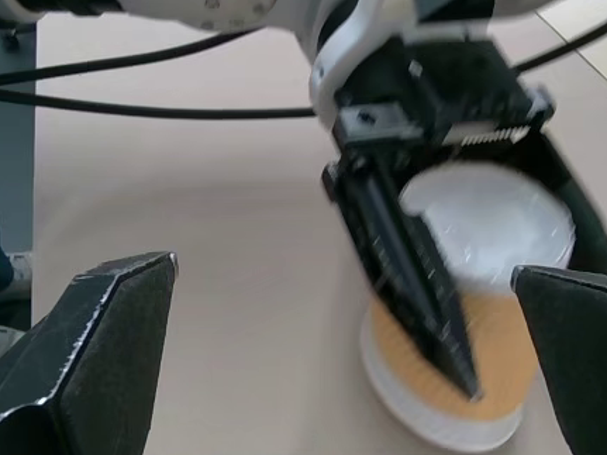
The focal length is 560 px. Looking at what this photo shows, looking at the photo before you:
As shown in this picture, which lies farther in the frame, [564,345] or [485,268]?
[485,268]

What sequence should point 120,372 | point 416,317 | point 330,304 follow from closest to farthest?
point 120,372 < point 416,317 < point 330,304

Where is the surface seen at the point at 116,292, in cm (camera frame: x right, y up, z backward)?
(-2.5, -0.9, -7.4)

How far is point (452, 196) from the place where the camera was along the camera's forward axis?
17.1cm

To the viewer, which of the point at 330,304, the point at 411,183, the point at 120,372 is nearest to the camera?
the point at 120,372

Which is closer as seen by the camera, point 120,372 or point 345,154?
point 120,372

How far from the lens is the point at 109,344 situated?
69 mm

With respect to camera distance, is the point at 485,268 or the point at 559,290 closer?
the point at 559,290

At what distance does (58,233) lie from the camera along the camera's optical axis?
0.910 ft

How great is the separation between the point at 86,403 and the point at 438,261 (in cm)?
10.4

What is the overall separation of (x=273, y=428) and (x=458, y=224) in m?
0.114

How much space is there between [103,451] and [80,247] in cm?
22.5

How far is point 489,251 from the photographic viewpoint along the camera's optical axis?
0.525 ft

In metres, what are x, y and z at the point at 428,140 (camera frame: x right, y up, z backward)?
(0.037, 0.026, -0.165)

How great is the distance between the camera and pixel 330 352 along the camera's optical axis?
244mm

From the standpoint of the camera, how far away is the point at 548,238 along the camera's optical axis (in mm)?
163

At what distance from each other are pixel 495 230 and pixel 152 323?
0.369 ft

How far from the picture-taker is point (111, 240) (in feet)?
0.912

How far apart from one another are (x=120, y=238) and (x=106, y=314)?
0.220 metres

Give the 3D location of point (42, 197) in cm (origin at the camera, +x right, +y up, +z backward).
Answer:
(-13.6, 1.5, -29.2)

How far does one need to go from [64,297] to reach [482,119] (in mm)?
130

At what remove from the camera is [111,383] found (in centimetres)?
6.9

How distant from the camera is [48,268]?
0.263 m
